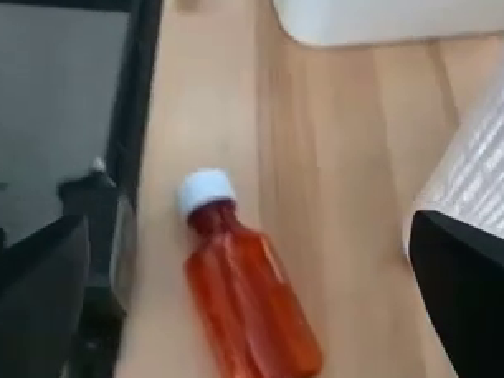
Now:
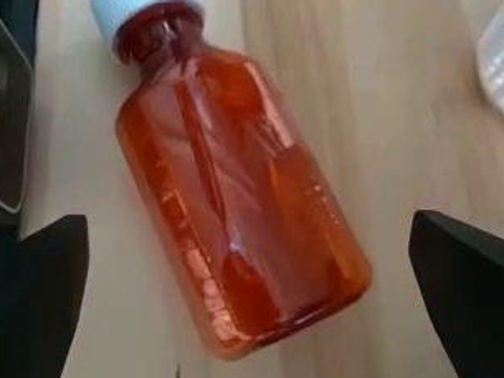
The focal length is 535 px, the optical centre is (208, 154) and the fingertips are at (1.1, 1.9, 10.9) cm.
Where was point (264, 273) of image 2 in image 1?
[264, 357]
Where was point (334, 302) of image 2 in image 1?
[303, 375]
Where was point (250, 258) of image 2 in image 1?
[256, 348]
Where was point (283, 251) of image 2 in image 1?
[273, 345]
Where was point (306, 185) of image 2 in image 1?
[289, 307]
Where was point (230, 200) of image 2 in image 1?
[247, 315]
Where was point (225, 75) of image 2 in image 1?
[248, 243]
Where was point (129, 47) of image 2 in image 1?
[195, 223]
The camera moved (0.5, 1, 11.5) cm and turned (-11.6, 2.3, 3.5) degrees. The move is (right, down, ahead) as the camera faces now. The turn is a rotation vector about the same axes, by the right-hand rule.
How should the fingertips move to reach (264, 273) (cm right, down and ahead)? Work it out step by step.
In image 1: (264, 357)
Lens distortion: small
Corrected for the turn = (264, 357) rotated by (11.6, -2.3, -3.5) degrees = (248, 237)
Shift in y = 237 - 273 = -36 px
Pixels from centre = 237 - 154 = 83 px
Depth = (focal length × move down - pixels from centre × move ahead) / shift = (535 × 1 - 83 × 11.5) / (-36) = (535 - 954.5) / (-36) = -419.5 / (-36) = 11.7 cm
Right of the camera = (x - centre x) × depth / focal length = (264 - 208) × 11.7 / 535 = 1.2 cm
Down from the camera = (y - centre y) × depth / focal length = (273 - 154) × 11.7 / 535 = 2.6 cm
Offset = (right, down, depth) - fingertips = (1.2, 2.6, 11.7) - (1.1, 1.9, 10.9) = (0.1, 0.7, 0.8) cm
Between the fingers? yes
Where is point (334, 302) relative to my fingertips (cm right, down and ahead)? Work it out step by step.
In image 1: (303, 375)
Lens distortion: small
Corrected for the turn = (303, 375) rotated by (11.6, -2.3, -3.5) degrees = (285, 251)
Shift in y = 251 - 302 = -51 px
Pixels from centre = 251 - 154 = 97 px
Depth = (focal length × move down - pixels from centre × move ahead) / shift = (535 × 1 - 97 × 11.5) / (-51) = (535 - 1115.5) / (-51) = -580.5 / (-51) = 11.4 cm
Right of the camera = (x - centre x) × depth / focal length = (334 - 208) × 11.4 / 535 = 2.7 cm
Down from the camera = (y - centre y) × depth / focal length = (302 - 154) × 11.4 / 535 = 3.2 cm
Offset = (right, down, depth) - fingertips = (2.7, 3.2, 11.4) - (1.1, 1.9, 10.9) = (1.6, 1.3, 0.5) cm
Between the fingers? maybe
